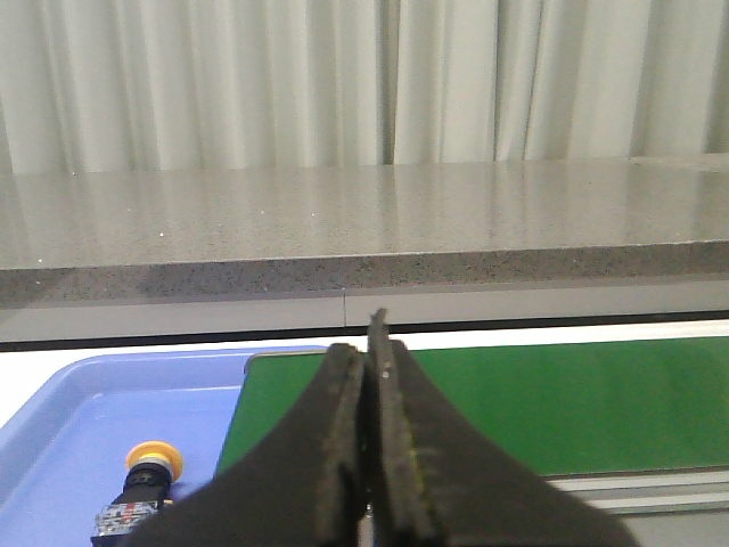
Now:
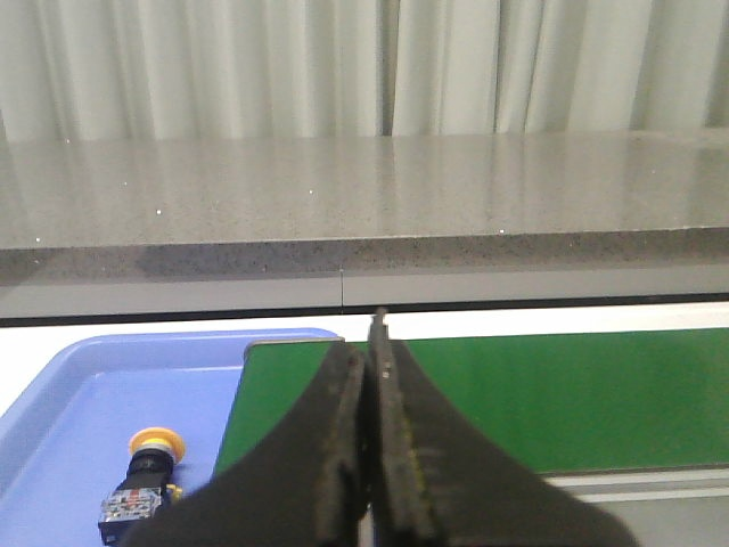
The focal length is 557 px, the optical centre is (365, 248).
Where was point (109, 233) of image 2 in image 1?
[111, 254]
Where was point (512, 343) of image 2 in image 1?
[517, 354]
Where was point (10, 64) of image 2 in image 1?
[19, 98]
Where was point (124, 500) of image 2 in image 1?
[119, 514]
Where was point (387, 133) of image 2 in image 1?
[388, 162]
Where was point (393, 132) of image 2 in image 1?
[394, 161]
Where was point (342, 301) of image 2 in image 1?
[345, 321]
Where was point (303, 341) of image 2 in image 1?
[304, 354]
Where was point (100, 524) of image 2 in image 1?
[94, 539]
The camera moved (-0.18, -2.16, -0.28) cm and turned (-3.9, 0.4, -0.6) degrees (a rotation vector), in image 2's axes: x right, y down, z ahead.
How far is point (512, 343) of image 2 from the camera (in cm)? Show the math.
Match in image 1: (517, 354)
Lens distortion: small
Corrected for the turn = (517, 354) rotated by (3.9, -0.4, 0.6) degrees = (510, 317)
Parallax in y = 317 - 343 = -26 px
Pixels from centre = 317 - 248 = 69 px
Depth = (focal length * move down - pixels from centre * move ahead) / parallax = (557 * (-2.16) - 69 * (-0.28)) / (-26) = (-1203.12 - (-19.32)) / (-26) = -1183.8 / (-26) = 45.5 cm
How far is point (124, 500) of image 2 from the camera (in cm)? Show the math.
Match in image 1: (119, 514)
Lens distortion: small
Corrected for the turn = (119, 514) rotated by (3.9, -0.4, 0.6) degrees = (119, 467)
Parallax in y = 467 - 500 = -33 px
Pixels from centre = 467 - 248 = 219 px
Depth = (focal length * move down - pixels from centre * move ahead) / parallax = (557 * (-2.16) - 219 * (-0.28)) / (-33) = (-1203.12 - (-61.32)) / (-33) = -1141.8 / (-33) = 34.6 cm
